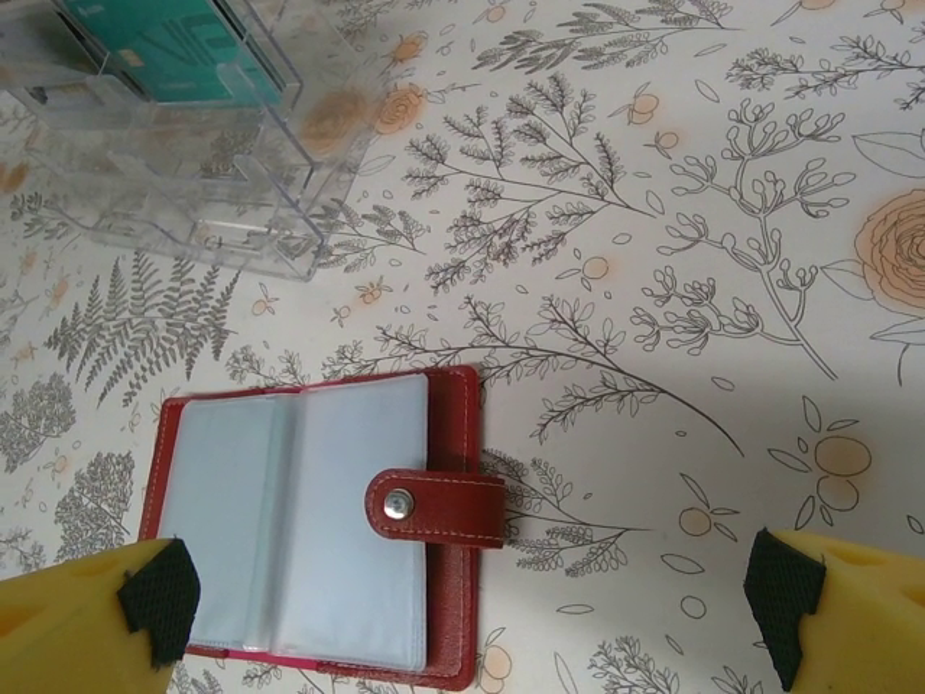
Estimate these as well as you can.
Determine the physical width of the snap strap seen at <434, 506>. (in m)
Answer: 0.02 meters
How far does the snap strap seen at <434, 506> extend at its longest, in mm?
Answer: 44 millimeters
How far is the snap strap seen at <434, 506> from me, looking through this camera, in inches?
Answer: 7 inches
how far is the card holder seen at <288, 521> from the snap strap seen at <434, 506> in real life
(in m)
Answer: 0.07 meters
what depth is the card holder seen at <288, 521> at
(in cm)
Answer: 21 centimeters
